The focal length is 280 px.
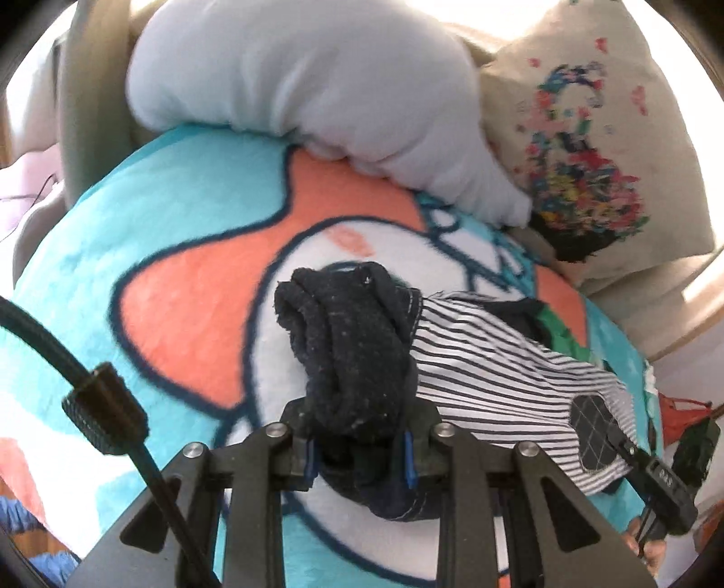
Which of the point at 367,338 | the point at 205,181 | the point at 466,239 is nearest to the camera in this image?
the point at 367,338

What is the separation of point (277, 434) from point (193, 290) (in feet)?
0.301

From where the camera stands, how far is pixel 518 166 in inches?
8.67

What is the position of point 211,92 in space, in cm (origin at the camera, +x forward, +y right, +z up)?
(15.2, -12.1, 17.3)

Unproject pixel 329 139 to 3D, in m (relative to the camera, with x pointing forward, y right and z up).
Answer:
(0.207, -0.026, 0.142)

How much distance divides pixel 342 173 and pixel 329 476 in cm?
23.6

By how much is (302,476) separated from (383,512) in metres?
0.049

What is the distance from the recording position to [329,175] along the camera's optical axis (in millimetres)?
228

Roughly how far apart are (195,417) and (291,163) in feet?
0.699

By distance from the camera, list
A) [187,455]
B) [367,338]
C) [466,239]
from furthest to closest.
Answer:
1. [466,239]
2. [367,338]
3. [187,455]

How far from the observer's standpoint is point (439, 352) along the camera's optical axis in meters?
0.140

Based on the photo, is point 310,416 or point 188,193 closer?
point 310,416

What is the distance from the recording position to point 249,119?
18.9cm

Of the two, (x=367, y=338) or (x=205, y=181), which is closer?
(x=367, y=338)

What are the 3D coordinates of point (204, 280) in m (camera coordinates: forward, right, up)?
(0.132, -0.084, 0.013)

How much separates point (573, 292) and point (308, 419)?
40.3cm

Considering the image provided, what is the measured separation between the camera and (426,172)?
22.5cm

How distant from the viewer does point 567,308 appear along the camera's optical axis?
285mm

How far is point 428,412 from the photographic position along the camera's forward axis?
0.094m

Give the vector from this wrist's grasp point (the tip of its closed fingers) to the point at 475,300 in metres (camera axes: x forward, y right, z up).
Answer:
(0.048, 0.079, 0.038)

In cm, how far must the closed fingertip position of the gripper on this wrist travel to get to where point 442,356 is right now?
4.5

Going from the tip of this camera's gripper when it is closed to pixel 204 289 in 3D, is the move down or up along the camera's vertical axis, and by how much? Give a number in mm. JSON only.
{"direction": "up", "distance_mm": 43}

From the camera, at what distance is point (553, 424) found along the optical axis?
15.9 cm

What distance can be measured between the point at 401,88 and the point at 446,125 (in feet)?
0.162

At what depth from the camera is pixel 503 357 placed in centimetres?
16.1

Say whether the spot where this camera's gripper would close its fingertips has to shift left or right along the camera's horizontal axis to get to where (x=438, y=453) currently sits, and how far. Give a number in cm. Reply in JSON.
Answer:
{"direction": "right", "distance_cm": 2.4}

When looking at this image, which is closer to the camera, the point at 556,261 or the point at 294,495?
the point at 294,495
